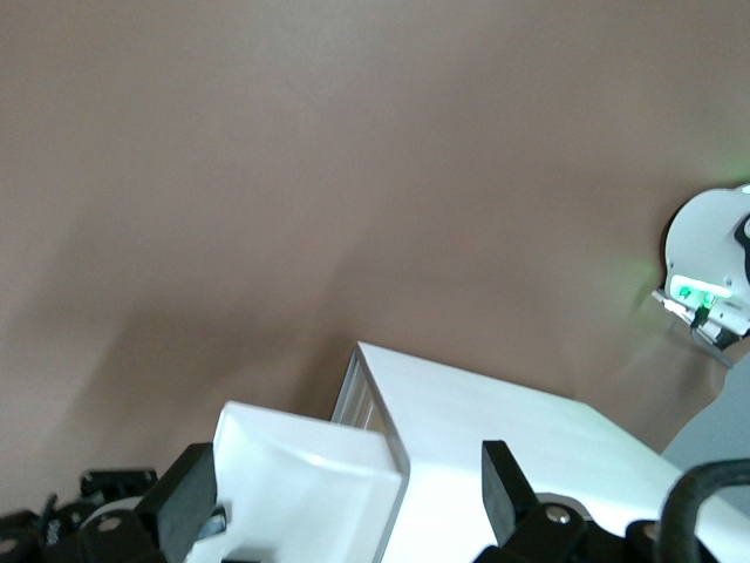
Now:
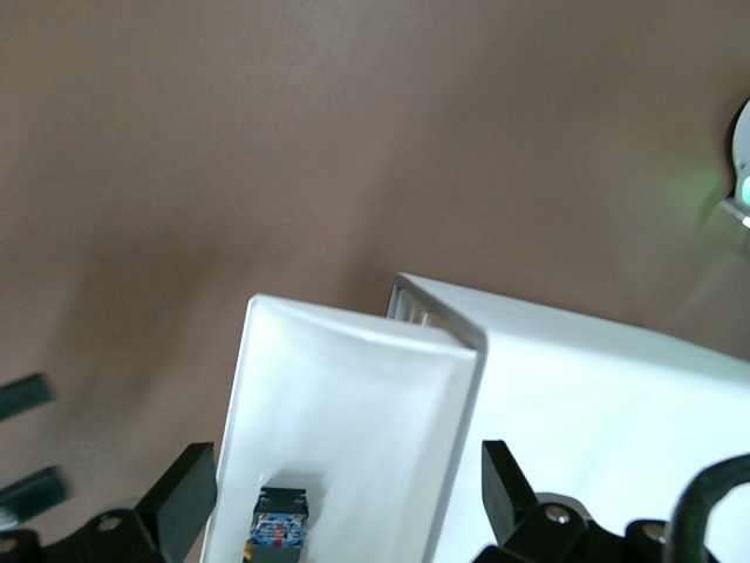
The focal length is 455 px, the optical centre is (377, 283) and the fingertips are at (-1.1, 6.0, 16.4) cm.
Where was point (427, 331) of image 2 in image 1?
[366, 438]
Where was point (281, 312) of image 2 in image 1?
[245, 426]
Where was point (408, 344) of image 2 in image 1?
[344, 468]
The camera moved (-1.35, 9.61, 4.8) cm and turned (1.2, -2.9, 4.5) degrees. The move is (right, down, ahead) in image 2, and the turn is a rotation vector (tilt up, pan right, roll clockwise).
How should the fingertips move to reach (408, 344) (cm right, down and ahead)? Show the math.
In image 1: (344, 468)
Lens distortion: small
Corrected for the turn = (344, 468) rotated by (-1.2, 2.9, -4.5) degrees = (382, 480)
Disparity in y = 480 - 344 = 136 px
Pixels from centre = 480 - 283 = 197 px
Depth = (focal length × move down - pixels from centre × move ahead) / disparity = (455 × 9.61 - 197 × 4.8) / 136 = (4372.55 - 945.6) / 136 = 3426.95 / 136 = 25.2 cm
Right of the camera = (x - centre x) × depth / focal length = (408 - 377) × 25.2 / 455 = 1.7 cm
Down from the camera = (y - centre y) × depth / focal length = (344 - 283) × 25.2 / 455 = 3.4 cm
Offset = (right, down, depth) - fingertips = (1.7, 3.4, 25.2) - (-1.1, 6.0, 16.4) = (2.8, -2.6, 8.8) cm
Between the fingers? no
